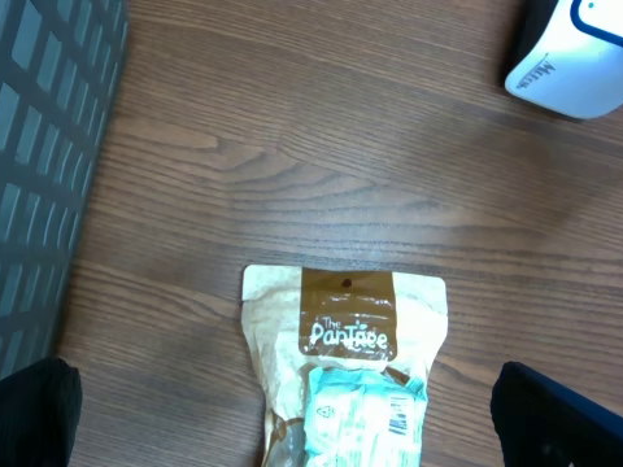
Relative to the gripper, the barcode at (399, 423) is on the right.
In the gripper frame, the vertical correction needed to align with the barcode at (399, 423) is 6 in down.
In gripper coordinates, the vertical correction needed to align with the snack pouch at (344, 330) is 5 in down.
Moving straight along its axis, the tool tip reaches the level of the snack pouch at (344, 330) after 7 in.
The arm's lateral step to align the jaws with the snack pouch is 2 in to the right.
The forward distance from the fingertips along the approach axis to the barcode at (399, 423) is 5 in.
